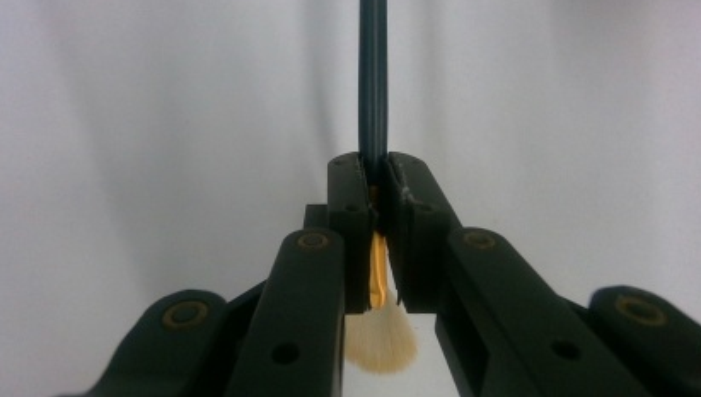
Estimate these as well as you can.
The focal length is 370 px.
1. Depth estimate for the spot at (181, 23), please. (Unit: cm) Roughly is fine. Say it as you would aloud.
thirteen centimetres
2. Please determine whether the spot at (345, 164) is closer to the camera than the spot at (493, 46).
yes
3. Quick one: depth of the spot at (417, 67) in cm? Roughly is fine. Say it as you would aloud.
fifteen centimetres
